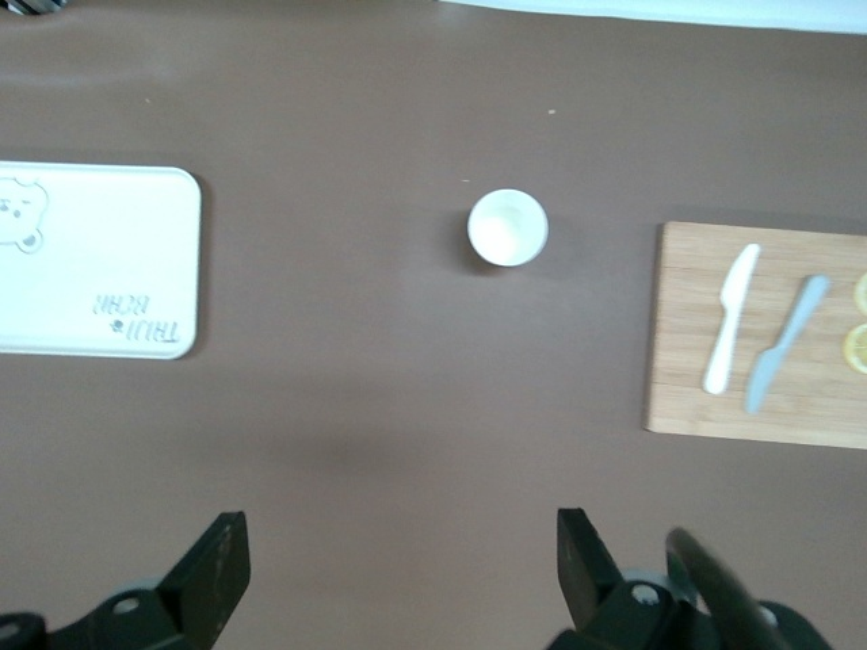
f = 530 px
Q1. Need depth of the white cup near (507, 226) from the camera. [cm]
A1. 54.0 centimetres

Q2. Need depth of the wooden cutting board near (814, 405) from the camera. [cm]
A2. 58.5 centimetres

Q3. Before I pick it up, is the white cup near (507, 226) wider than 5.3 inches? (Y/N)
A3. N

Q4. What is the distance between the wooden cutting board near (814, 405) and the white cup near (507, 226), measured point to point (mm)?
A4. 404 millimetres

